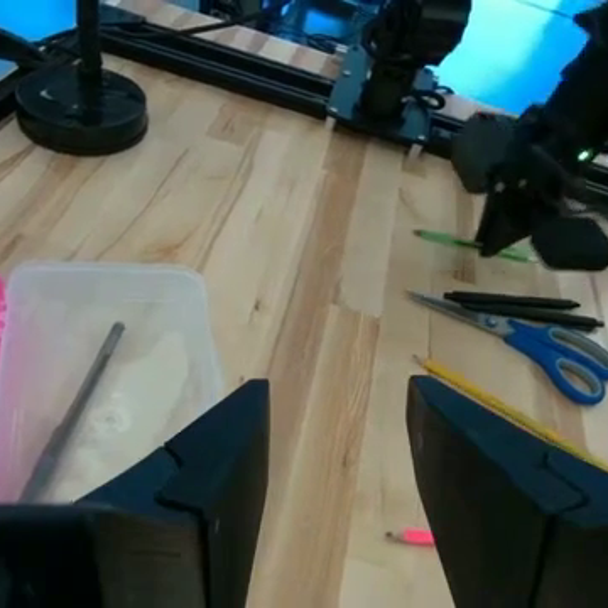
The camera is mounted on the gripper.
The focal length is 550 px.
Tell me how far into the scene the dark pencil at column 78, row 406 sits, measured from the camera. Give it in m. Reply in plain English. The dark pencil at column 78, row 406 is at a depth of 0.351 m.
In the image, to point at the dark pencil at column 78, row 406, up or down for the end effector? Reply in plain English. Judging by the wrist camera, the tool tip reaches alignment with the dark pencil at column 78, row 406 by moving down.
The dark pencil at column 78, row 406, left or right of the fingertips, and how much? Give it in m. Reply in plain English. Centering the tool tip on the dark pencil at column 78, row 406 calls for a sideways translation of 0.149 m to the left.
